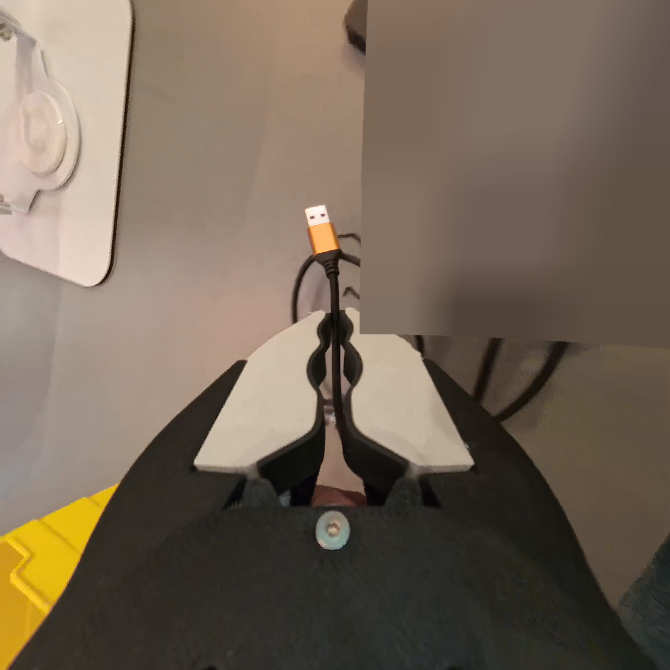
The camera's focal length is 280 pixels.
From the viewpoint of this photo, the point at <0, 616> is 18.4 cm away.
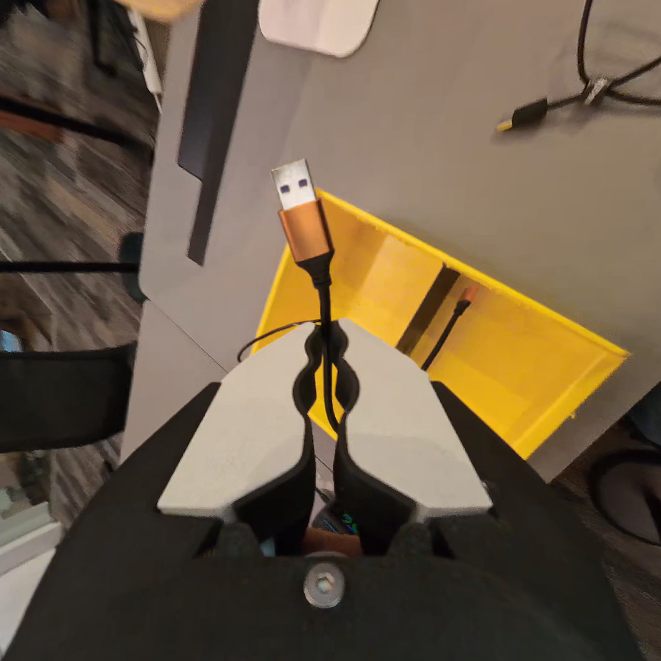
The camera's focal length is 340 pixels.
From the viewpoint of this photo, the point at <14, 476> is 361.2 cm away.
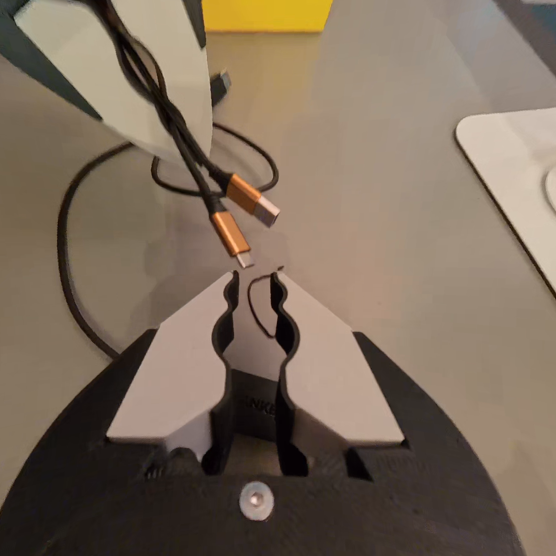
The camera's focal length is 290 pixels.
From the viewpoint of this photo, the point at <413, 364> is 18.6 cm away.
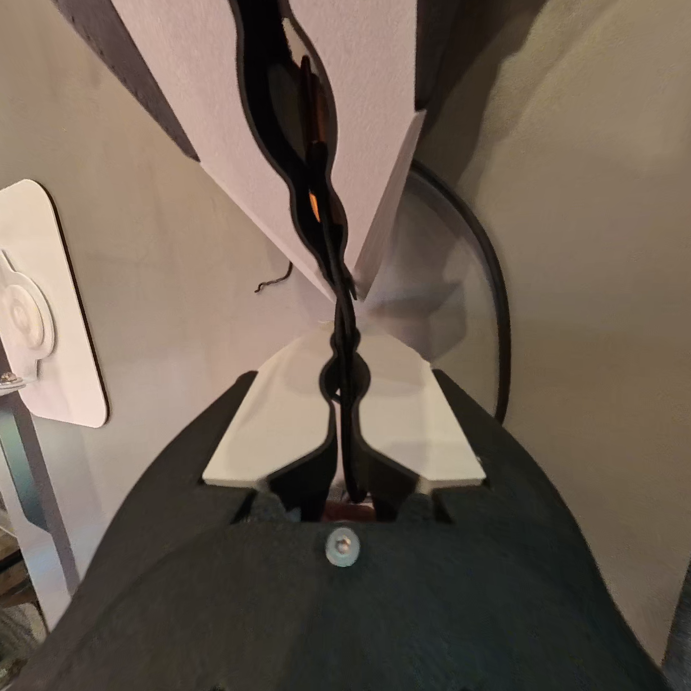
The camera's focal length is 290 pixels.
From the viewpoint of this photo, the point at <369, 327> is 11.6 cm away.
